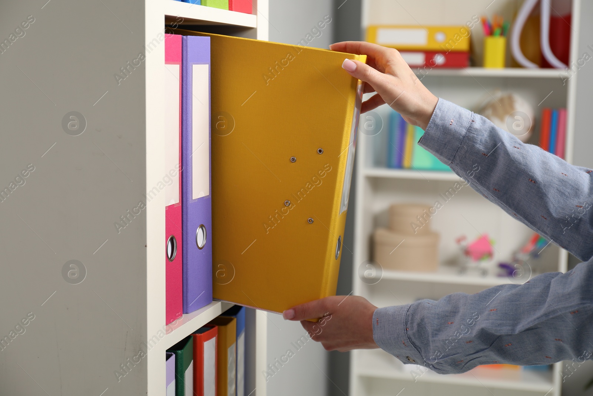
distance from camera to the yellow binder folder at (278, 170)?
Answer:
82cm
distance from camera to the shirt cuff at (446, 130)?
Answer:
94cm
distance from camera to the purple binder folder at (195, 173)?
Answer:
78cm
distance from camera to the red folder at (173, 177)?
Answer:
74cm
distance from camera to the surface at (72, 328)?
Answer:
71cm
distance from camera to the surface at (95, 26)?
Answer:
68cm
